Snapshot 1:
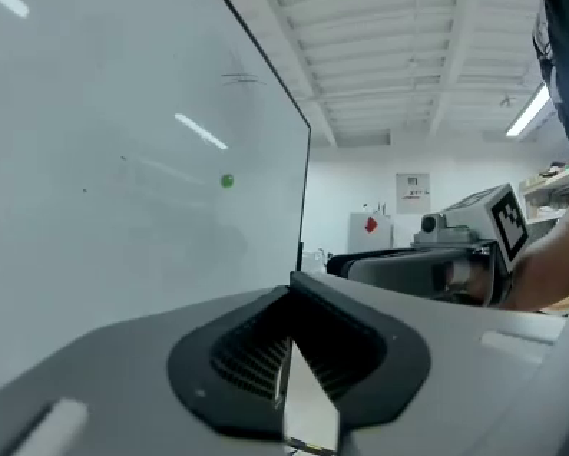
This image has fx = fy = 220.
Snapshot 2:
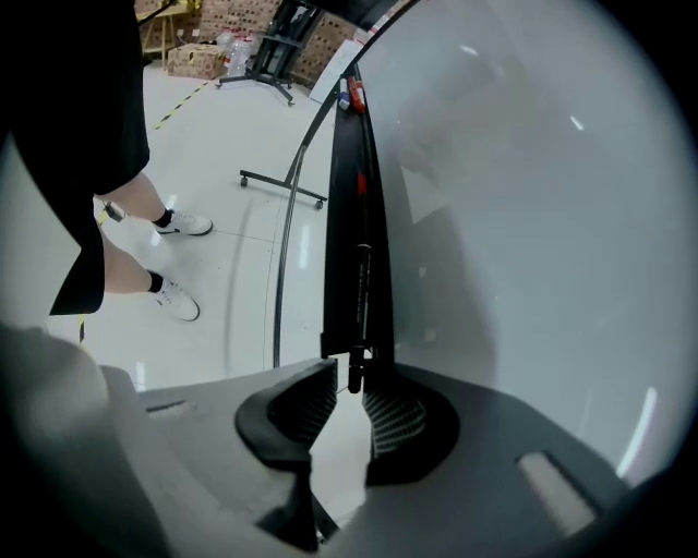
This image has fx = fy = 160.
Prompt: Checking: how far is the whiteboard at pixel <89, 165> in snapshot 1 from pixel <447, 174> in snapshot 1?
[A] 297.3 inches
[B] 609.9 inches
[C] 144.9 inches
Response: C

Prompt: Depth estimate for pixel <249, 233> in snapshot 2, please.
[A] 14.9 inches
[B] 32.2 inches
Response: B

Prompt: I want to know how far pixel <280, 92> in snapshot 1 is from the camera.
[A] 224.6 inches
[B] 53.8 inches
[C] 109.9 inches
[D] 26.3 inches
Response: D

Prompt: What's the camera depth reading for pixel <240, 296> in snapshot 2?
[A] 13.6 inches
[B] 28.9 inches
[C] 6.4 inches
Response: B

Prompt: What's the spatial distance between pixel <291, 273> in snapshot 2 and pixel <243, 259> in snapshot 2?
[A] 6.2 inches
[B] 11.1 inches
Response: B

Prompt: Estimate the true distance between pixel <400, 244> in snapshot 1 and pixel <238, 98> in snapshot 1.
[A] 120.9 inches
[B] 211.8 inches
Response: A

